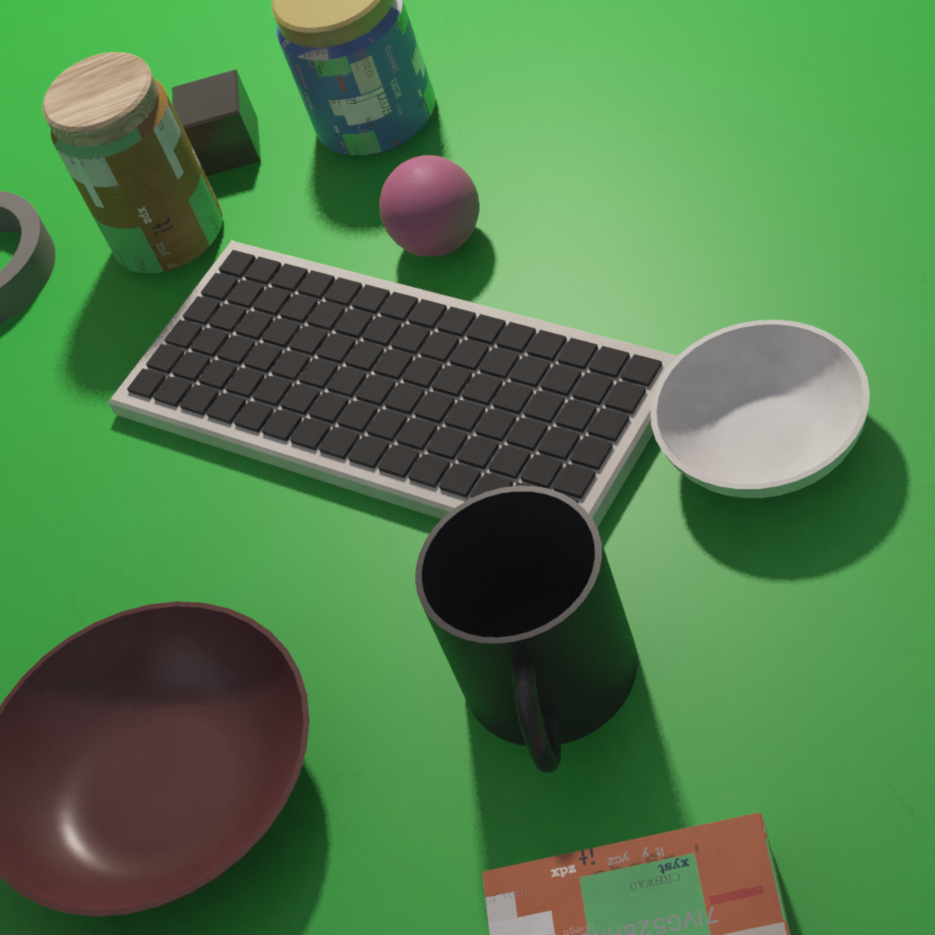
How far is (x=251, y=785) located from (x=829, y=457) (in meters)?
0.316

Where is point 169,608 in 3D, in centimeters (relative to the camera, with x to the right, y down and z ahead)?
(-14.7, 6.9, 98.2)

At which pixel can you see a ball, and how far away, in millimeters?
(429, 206), 1099 millimeters

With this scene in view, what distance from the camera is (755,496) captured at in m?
0.956

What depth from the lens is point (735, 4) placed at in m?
1.214

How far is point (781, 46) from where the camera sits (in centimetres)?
118.1

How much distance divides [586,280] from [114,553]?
29.8 cm

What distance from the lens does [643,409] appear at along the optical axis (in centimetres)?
101.5

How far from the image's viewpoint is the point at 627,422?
1.013 m

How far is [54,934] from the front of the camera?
0.926 m

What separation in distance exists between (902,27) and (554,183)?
0.736 feet

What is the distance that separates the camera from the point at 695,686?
3.030 feet

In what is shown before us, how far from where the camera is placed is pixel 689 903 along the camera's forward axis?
0.821 meters

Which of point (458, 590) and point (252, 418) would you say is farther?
point (252, 418)

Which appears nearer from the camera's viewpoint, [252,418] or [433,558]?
[433,558]

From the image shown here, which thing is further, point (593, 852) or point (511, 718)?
point (511, 718)

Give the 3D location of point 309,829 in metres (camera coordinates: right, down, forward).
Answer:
(-0.074, 0.169, 0.927)

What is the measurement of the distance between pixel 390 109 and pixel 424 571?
387mm
